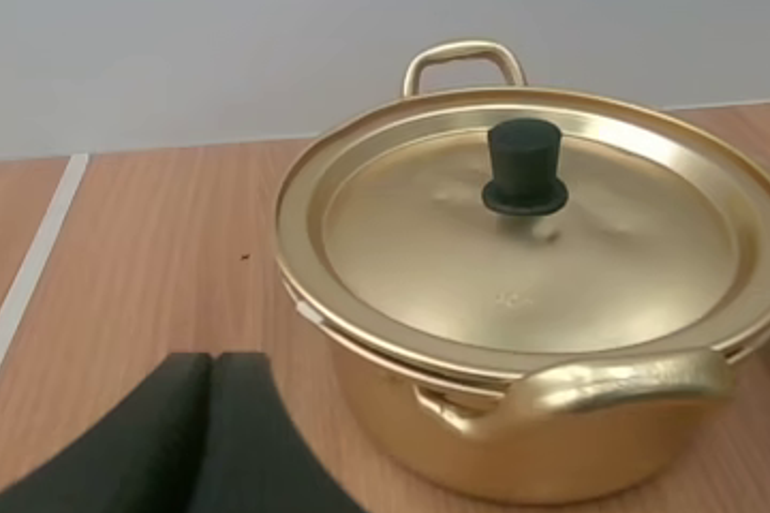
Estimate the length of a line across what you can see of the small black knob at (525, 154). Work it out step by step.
Physical size ≈ 3.2 cm
Edge pixels: (525, 118), (525, 216)
Size in the image = 216 − 118 = 98 px
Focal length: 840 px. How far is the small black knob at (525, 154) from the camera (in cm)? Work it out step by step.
Depth = focal length × physical size / size in the image = 840 × 3.2 / 98 = 27.4 cm
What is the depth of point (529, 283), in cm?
24.4
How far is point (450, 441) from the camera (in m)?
0.244
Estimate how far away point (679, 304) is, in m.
0.233
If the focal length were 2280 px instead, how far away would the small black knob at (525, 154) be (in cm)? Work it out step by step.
Depth = focal length × physical size / size in the image = 2280 × 3.2 / 98 = 74.4 cm
